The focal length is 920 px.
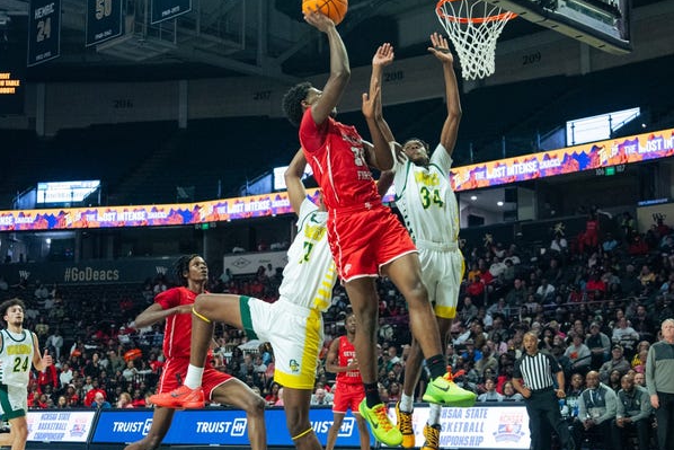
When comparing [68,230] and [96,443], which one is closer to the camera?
[96,443]

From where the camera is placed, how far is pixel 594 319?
20138 mm

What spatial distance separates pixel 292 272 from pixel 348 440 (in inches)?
393

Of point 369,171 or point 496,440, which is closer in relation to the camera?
point 369,171

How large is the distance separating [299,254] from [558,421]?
26.4ft

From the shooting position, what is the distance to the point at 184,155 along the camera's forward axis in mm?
40155

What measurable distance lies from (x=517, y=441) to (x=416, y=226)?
308 inches

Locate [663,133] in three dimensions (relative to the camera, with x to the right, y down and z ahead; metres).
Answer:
(9.09, -2.54, 25.50)

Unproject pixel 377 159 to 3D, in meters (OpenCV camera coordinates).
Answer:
(0.32, -0.52, 7.29)

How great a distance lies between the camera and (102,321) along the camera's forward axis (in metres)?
33.2

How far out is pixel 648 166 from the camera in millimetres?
29260

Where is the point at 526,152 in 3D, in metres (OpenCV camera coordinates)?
(5.83, -2.22, 28.16)

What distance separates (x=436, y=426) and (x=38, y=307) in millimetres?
32130

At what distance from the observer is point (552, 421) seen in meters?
14.2

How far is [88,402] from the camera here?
77.9ft

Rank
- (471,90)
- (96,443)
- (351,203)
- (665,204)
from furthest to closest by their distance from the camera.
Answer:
1. (471,90)
2. (665,204)
3. (96,443)
4. (351,203)

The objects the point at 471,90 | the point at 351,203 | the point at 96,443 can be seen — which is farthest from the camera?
the point at 471,90

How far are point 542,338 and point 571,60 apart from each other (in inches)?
679

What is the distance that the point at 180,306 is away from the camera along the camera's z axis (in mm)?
8857

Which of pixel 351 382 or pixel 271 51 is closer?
pixel 351 382

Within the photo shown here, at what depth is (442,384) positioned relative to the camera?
6.53 meters

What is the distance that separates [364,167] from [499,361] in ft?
41.7

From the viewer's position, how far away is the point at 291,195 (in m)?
7.98
